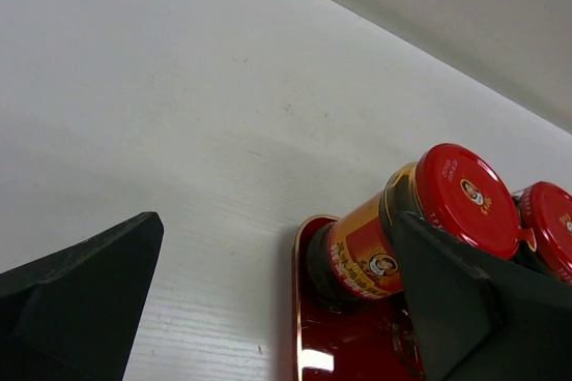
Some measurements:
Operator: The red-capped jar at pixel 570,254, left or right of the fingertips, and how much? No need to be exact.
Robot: Right 16 cm.
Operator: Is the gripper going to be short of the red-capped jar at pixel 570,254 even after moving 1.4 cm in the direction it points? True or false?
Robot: True.
